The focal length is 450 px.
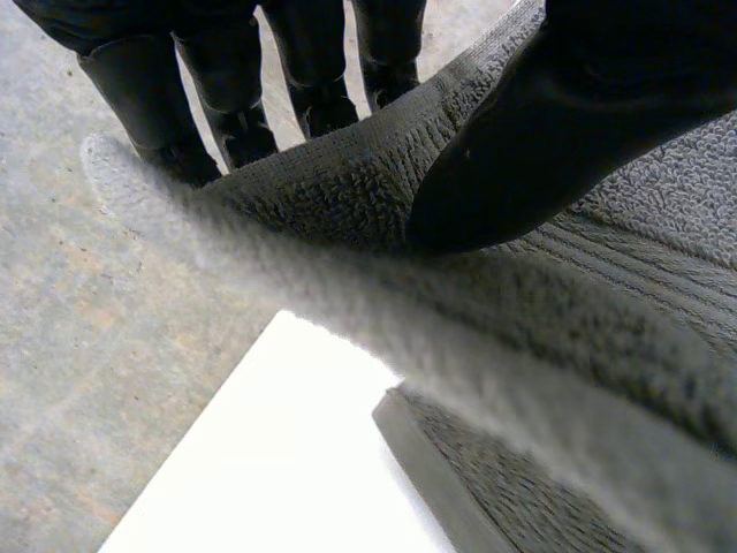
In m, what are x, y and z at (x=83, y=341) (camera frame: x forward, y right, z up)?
(0.459, -0.293, -0.063)

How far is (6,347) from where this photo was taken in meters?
0.432

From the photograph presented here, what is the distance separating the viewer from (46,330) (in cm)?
44.5

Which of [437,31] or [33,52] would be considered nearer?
[33,52]

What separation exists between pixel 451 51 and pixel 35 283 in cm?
57.8

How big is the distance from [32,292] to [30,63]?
0.718ft

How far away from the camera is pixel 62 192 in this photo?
17.51 inches

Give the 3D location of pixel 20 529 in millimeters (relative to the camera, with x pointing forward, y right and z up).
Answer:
(445, -346, -247)

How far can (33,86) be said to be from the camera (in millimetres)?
431

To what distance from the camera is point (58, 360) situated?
0.450 meters

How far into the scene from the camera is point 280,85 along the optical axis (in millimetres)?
533

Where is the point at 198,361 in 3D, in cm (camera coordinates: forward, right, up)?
(50.7, -19.2, -9.1)

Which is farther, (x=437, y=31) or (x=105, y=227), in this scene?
(x=437, y=31)

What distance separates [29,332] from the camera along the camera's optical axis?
1.440ft

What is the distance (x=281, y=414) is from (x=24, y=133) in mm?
367

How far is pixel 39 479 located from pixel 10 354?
0.428 ft

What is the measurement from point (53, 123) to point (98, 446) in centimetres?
33.0

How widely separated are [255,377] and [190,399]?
0.349 ft

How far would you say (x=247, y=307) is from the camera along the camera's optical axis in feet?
1.727

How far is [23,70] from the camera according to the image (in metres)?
0.427
